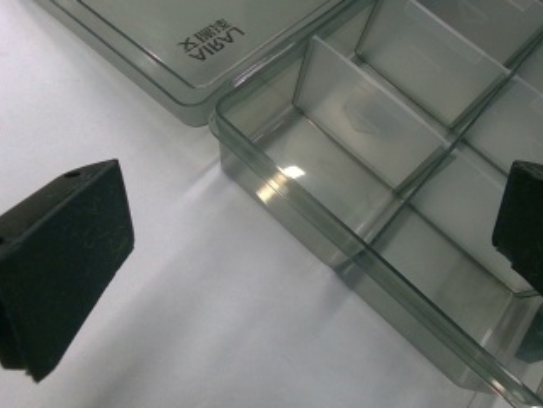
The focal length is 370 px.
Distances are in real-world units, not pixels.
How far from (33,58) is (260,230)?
0.410 ft

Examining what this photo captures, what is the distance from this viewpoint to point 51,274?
65 mm

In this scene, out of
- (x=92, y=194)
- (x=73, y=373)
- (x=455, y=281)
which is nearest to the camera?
(x=92, y=194)

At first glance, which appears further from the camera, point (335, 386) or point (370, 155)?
point (370, 155)

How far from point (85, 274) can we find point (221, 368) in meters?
0.071

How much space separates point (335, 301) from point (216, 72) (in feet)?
0.331

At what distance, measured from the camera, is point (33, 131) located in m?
0.152

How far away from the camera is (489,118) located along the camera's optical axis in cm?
15.5

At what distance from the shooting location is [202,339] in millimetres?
130

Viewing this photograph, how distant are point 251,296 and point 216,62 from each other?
94 mm

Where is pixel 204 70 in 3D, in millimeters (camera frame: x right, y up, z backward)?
(-26, 53, -147)

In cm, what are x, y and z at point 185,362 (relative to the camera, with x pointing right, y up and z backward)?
(-2.9, -5.4, -12.7)

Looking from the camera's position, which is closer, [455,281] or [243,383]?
[243,383]

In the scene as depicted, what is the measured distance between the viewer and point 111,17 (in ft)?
0.540

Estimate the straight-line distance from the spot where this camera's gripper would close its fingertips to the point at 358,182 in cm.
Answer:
5.9

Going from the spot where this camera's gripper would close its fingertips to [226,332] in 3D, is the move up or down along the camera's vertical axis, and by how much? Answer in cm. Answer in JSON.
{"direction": "down", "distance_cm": 5.0}

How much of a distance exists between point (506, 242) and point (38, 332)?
0.098m

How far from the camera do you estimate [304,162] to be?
16.0 centimetres

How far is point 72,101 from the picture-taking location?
0.159m

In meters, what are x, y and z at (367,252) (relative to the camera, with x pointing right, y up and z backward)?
(0.028, -0.014, -0.106)

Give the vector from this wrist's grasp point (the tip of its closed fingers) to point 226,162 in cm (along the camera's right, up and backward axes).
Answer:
(-2.8, 1.2, -4.1)

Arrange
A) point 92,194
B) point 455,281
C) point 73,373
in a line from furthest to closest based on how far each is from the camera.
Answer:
point 455,281
point 73,373
point 92,194

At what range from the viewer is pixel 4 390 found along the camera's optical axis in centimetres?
11.6

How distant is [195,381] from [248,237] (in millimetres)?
54

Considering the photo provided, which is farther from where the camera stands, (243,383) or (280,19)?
(280,19)

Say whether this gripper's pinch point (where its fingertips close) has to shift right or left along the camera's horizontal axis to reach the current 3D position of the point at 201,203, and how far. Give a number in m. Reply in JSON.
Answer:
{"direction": "left", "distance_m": 0.038}

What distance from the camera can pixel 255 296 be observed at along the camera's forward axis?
0.137 m
